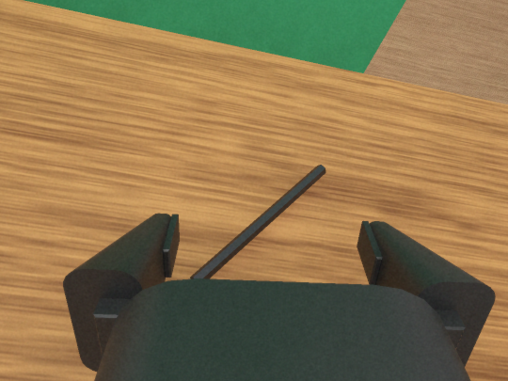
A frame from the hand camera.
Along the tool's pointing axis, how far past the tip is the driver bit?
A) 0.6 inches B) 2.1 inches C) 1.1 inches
C)
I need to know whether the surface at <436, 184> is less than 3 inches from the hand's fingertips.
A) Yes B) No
B)
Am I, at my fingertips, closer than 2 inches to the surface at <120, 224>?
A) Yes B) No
B)
